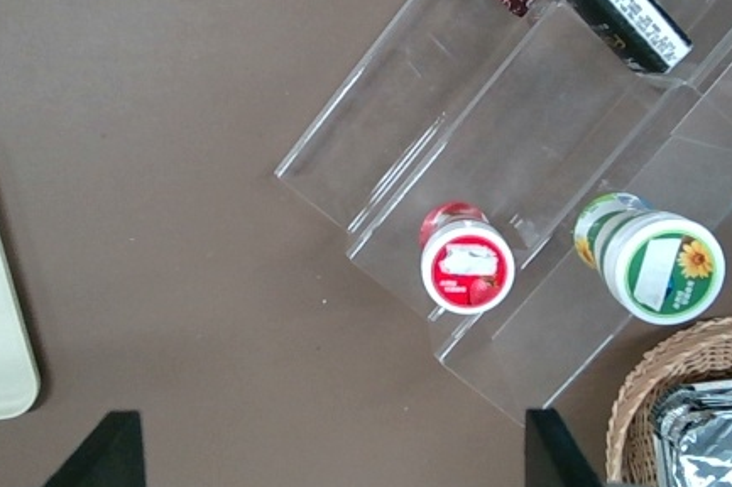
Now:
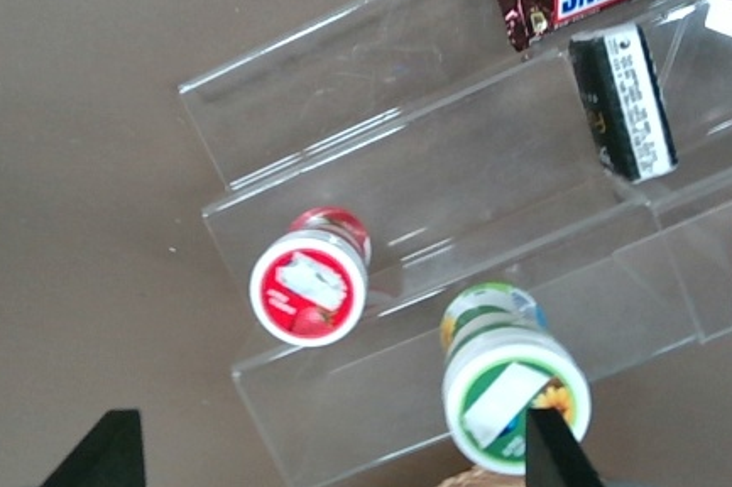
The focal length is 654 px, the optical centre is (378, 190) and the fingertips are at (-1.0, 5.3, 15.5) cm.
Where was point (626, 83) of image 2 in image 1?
[624, 4]
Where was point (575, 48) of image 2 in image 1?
out of view
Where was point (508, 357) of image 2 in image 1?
[644, 239]
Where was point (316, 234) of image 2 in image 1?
[453, 225]
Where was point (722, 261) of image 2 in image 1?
out of view
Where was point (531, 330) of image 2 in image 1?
[648, 214]
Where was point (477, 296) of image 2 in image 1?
[593, 213]
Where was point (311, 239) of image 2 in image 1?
[452, 230]
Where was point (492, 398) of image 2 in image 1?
[648, 272]
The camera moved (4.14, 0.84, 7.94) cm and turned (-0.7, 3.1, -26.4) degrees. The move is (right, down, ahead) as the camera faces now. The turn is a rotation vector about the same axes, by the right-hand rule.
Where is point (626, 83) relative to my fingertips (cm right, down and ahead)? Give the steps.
In image 1: (624, 4)
Lens distortion: small
With the camera's turn undone = (624, 4) rotated by (0.7, -3.1, 26.4) degrees = (643, 118)
Shift in y = 118 - 83 = 35 px
Pixels from centre = 118 - 190 = -72 px
Depth = (focal length * move down - pixels from centre * move ahead) / shift = (654 * 0.84 - (-72) * 7.94) / 35 = (549.36 - (-571.68)) / 35 = 1121.04 / 35 = 32.0 cm
Right of the camera = (x - centre x) * depth / focal length = (626 - 378) * 32.0 / 654 = 12.1 cm
Down from the camera = (y - centre y) * depth / focal length = (83 - 190) * 32.0 / 654 = -5.2 cm
From the fingertips = (right, down, depth) - fingertips = (12.1, -5.2, 32.0) - (-1.0, 5.3, 15.5) = (13.1, -10.5, 16.5) cm
Between the fingers? no
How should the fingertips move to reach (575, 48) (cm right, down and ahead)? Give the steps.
In image 1: out of view, so can't triangulate
Depth by eye: about 34.2 cm
Right of the camera = (x - centre x) * depth / focal length = (575 - 378) * 34.2 / 654 = 10.3 cm
Down from the camera = (y - centre y) * depth / focal length = (48 - 190) * 34.2 / 654 = -7.4 cm
From the fingertips = (right, down, depth) - fingertips = (10.3, -7.4, 34.2) - (-1.0, 5.3, 15.5) = (11.3, -12.7, 18.7) cm
Between the fingers? no
